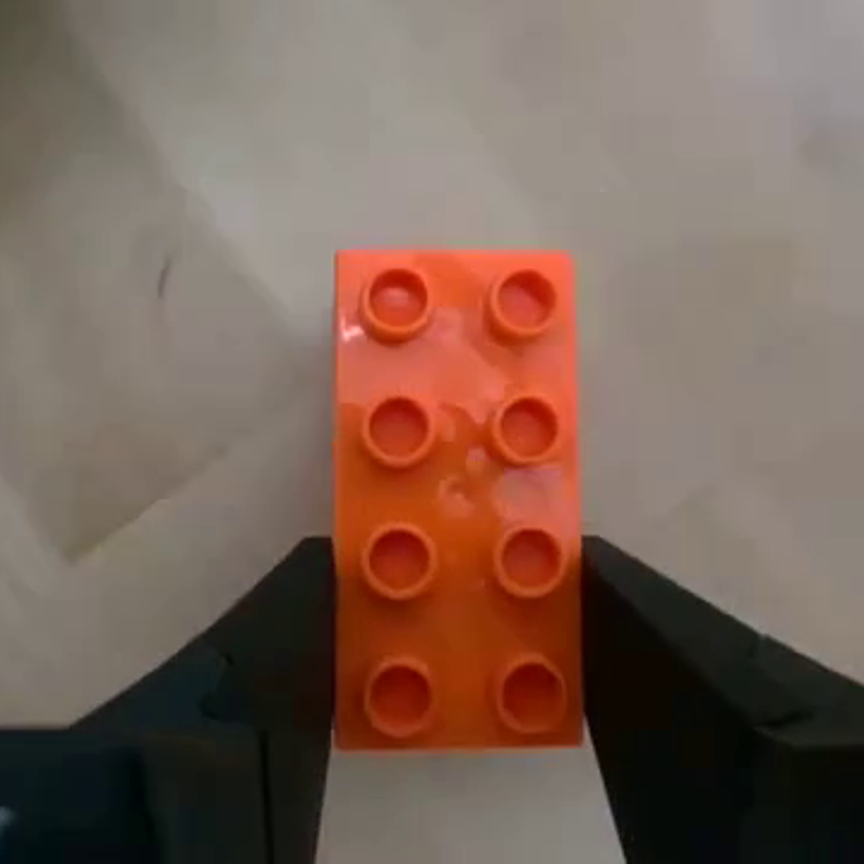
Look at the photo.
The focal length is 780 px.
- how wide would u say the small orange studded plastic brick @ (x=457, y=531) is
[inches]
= 1.2
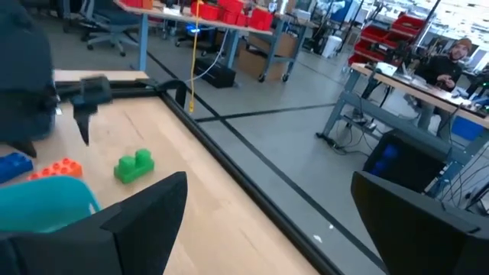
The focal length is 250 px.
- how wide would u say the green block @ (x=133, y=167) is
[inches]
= 1.7
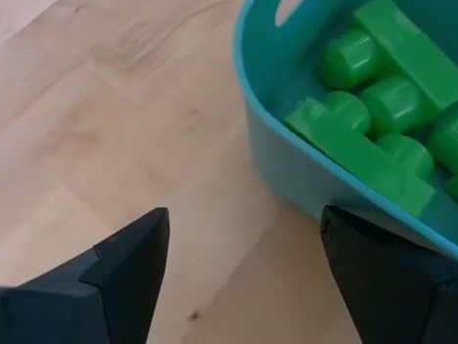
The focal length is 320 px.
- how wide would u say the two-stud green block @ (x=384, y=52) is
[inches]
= 2.2
